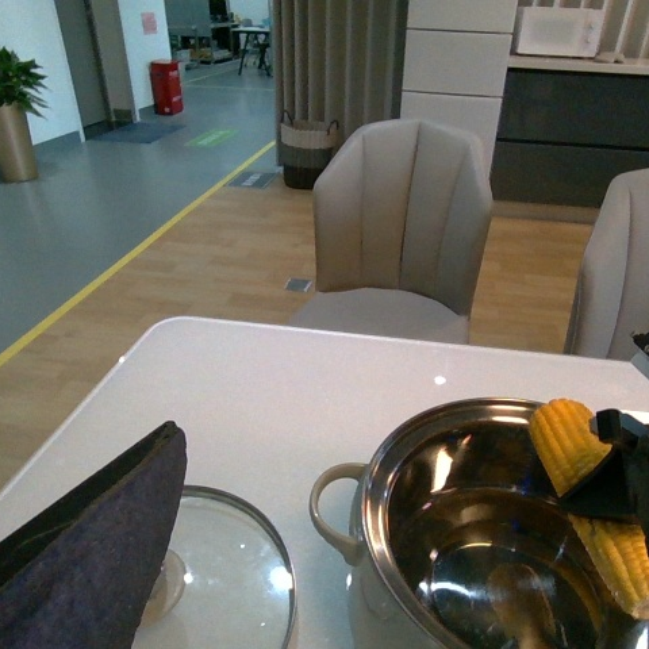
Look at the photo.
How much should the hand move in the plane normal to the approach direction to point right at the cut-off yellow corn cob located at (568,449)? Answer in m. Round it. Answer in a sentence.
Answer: Move the gripper 0.12 m to the right and 0.15 m down.
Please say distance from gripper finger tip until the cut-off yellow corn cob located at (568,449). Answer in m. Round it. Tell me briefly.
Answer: Approximately 0.26 m.
